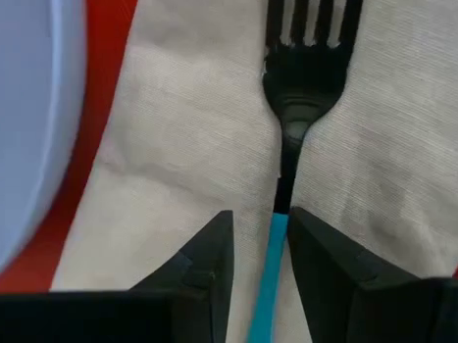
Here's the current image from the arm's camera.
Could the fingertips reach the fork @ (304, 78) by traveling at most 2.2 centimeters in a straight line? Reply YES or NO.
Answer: NO.
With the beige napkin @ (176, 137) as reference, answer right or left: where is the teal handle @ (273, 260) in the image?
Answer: right
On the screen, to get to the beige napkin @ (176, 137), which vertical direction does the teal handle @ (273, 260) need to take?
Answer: up
